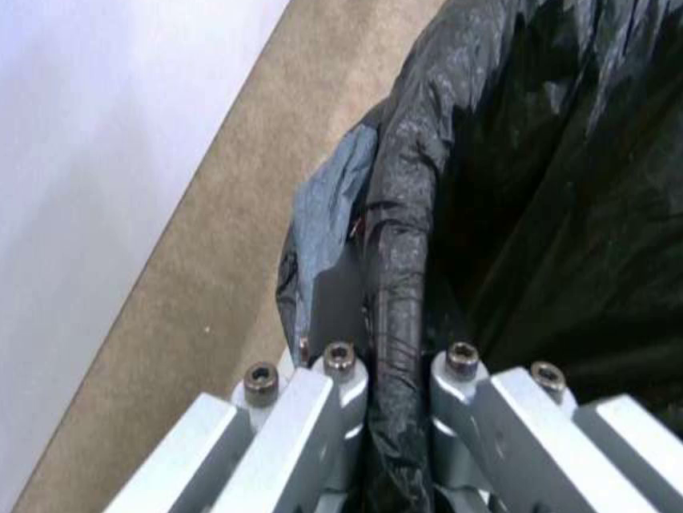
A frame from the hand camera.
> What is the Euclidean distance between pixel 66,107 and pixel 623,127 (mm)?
around 343 mm
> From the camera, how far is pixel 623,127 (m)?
around 0.169 m
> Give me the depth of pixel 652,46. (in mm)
around 153 mm
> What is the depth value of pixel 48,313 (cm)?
around 32.8 cm
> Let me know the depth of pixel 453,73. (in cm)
around 12.4 cm
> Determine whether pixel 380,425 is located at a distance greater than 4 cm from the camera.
yes
